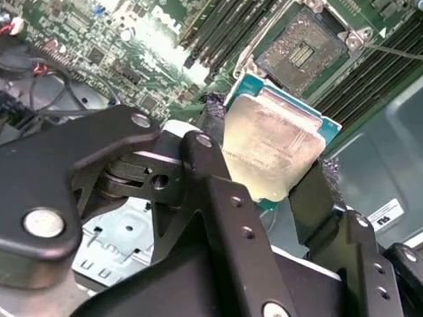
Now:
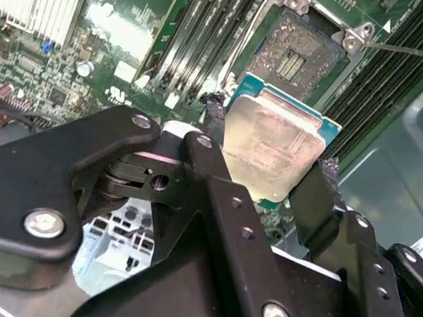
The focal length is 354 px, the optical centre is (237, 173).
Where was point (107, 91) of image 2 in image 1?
[141, 57]
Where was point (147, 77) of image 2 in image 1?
[181, 48]
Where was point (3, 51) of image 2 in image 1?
[56, 9]
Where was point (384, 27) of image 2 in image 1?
[380, 33]
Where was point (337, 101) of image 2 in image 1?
[335, 89]
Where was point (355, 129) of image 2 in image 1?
[346, 114]
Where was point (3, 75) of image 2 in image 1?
[50, 31]
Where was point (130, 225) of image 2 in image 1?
hidden
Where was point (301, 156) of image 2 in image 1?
moved
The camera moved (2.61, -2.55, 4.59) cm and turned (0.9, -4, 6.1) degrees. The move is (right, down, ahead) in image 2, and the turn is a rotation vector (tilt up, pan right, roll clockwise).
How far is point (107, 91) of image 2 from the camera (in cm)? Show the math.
In image 1: (141, 57)
Lens distortion: small
With the camera's turn undone = (141, 57) rotated by (-0.9, 4, -6.1) degrees = (156, 74)
Shift in x = 156 - 107 = 49 px
Pixels from centre = 156 - 237 = -81 px
Depth = (focal length × move right - pixels from centre × move ahead) / shift = (354 × 2.61 - (-81) × 4.59) / 49 = (923.94 - (-371.79)) / 49 = 1295.73 / 49 = 26.4 cm
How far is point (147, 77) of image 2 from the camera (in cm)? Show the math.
In image 1: (181, 48)
Lens distortion: small
With the camera's turn undone = (181, 48) rotated by (-0.9, 4, -6.1) degrees = (194, 61)
Shift in x = 194 - 147 = 47 px
Pixels from centre = 194 - 237 = -43 px
Depth = (focal length × move right - pixels from centre × move ahead) / shift = (354 × 2.61 - (-43) × 4.59) / 47 = (923.94 - (-197.37)) / 47 = 1121.31 / 47 = 23.9 cm
